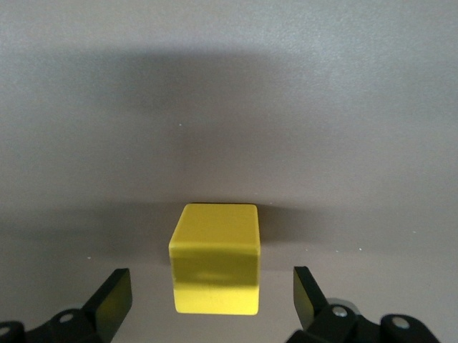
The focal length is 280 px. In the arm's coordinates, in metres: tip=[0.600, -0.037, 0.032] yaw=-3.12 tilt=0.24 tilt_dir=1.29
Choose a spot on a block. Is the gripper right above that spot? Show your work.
Block: pixel (215, 257)
Going straight down, the gripper lands at: (212, 273)
Gap right in the picture ≈ 0.002 m
Gap up in the picture ≈ 0.016 m
Picture right, in the arm's axes = (cos(yaw), sin(yaw)) = (cos(-3.12), sin(-3.12)) = (-1.000, -0.022)
Picture up, in the arm's axes = (-sin(yaw), cos(yaw)) = (0.022, -1.000)
Move = gap right · picture right + gap up · picture up = 0.002 · (-1.000, -0.022) + 0.016 · (0.022, -1.000) = (-0.002, -0.016) m
Target = tip + move = (0.600, -0.037) + (-0.002, -0.016) = (0.598, -0.053) m
Length of the move = √((-0.002)² + (-0.016)²) = 0.016 m
Lined up (within 0.02 m)? 0.016 < 0.02, so yes
